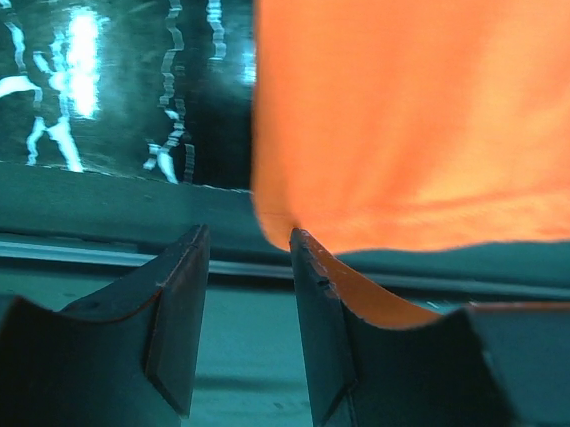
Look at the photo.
Along where the gripper points, the separation between its tips and the orange cloth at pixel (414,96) is 30 mm.
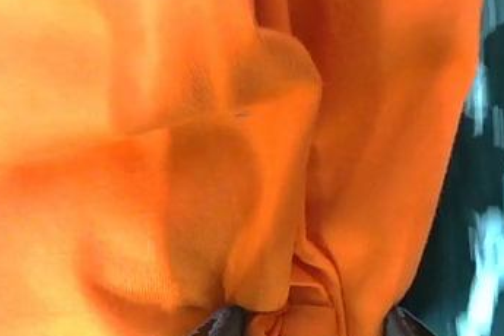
Along where the gripper points, the separation between its tips and the orange cloth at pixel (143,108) is 17 mm.
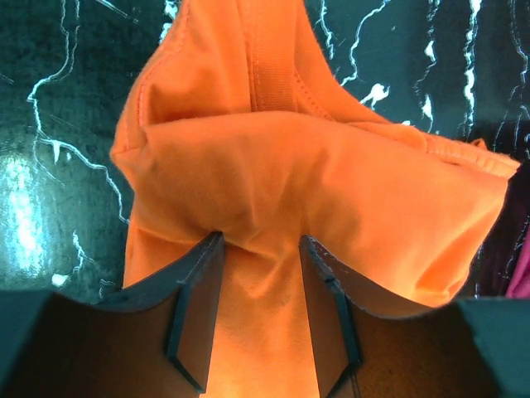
Along where the gripper points, the separation between its tips and the orange cloth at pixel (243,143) is 18 mm.
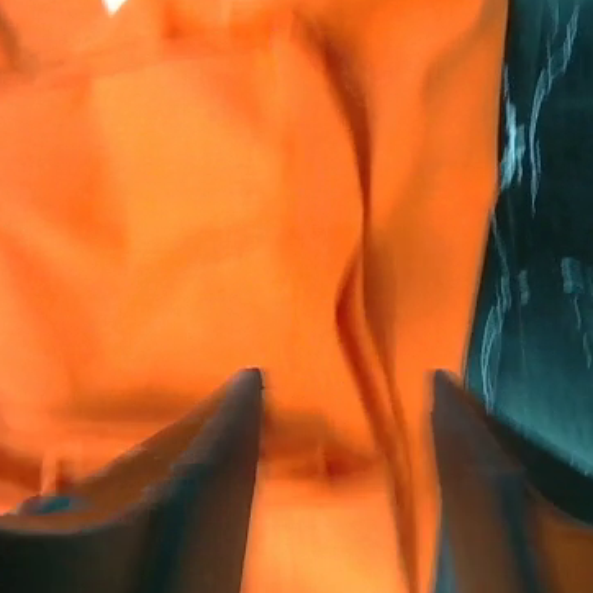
Along where the gripper points, the separation between its tips and the orange cloth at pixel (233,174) is 61 mm.
